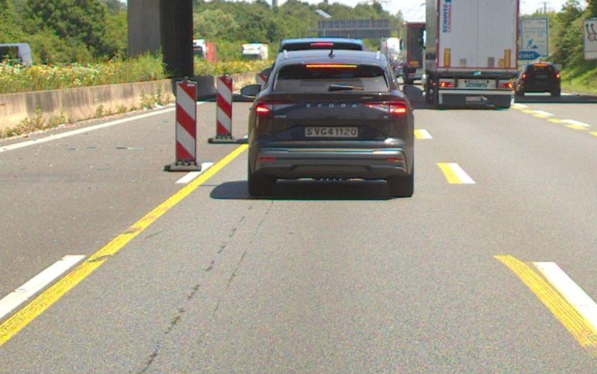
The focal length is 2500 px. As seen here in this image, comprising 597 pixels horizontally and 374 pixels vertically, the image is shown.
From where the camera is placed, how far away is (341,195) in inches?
1069

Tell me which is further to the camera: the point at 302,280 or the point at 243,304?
the point at 302,280

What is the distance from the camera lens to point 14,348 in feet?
42.6

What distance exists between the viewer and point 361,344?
13.3 meters

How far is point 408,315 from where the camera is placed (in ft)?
48.7

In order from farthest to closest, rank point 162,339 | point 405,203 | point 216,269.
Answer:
point 405,203, point 216,269, point 162,339

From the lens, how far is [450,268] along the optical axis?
59.7 ft

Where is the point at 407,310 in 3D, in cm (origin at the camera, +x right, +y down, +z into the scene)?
(67, 74, 1521)

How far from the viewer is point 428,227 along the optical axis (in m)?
22.4

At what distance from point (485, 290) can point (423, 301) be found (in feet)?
2.97

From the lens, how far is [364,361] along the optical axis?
12.5 m

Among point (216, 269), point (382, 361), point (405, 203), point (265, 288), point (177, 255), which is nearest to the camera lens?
point (382, 361)

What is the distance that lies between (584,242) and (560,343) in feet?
23.9

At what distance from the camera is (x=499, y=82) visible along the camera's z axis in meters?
76.8

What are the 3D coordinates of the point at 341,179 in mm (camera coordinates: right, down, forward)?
(458, -82, 26844)

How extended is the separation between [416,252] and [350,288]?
310 centimetres

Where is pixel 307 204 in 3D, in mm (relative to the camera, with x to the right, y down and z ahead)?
(99, 172, 25762)

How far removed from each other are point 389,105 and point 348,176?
2.86 ft

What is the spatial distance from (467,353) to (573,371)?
0.90m

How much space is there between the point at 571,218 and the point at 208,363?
39.2 ft

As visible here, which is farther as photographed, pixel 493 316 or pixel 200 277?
pixel 200 277

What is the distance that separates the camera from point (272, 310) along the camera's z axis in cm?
1500

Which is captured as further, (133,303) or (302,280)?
(302,280)
